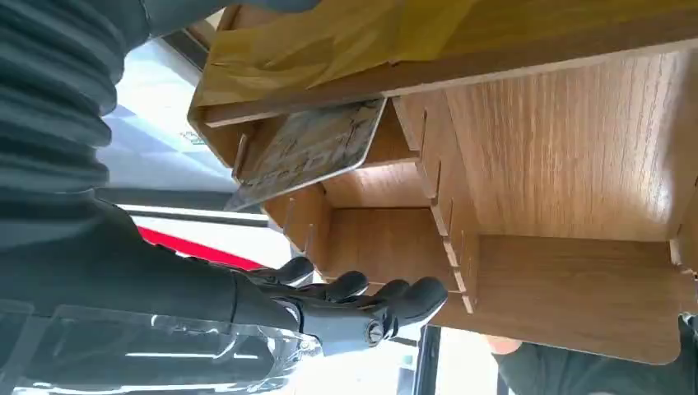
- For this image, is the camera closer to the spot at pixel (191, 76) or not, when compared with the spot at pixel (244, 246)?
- Yes
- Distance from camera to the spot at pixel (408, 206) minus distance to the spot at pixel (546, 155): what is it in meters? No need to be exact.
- 0.06 meters
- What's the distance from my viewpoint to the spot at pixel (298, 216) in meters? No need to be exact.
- 0.23 meters
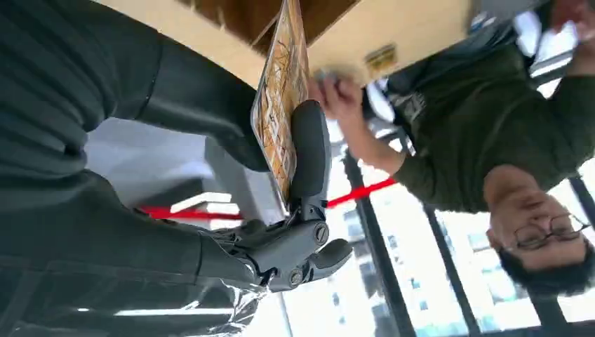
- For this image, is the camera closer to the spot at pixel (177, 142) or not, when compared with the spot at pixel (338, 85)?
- No
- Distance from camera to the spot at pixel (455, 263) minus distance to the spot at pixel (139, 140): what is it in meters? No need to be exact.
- 0.78 meters
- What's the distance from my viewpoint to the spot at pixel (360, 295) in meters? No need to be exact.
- 3.29 meters
